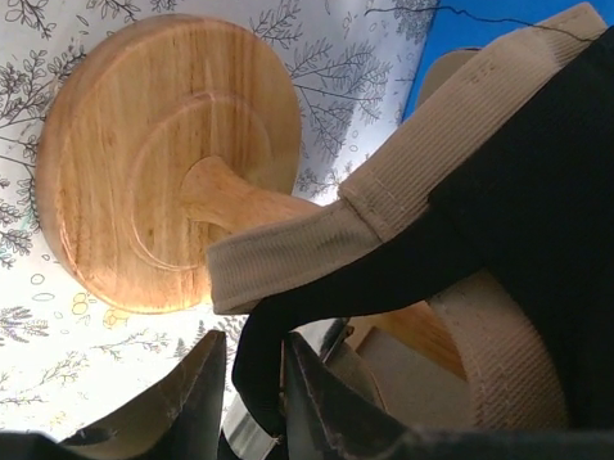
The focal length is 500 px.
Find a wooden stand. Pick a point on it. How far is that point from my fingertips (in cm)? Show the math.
Where the fingertips would meet: at (251, 338), depth ≈ 14.9 cm
Wooden stand: at (171, 147), depth ≈ 22.7 cm
Forward = object depth − fingertip depth = 22.7 − 14.9 = 7.8 cm
Right of the fingertips ≈ -3.8 cm
Down from the fingertips ≈ -7.7 cm
Straight-line distance = √(forward² + right² + down²) = √(7.8² + (-3.8)² + (-7.7)²) = 11.6 cm
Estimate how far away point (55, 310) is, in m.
0.254
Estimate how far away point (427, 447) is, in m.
0.034
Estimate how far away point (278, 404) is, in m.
0.150
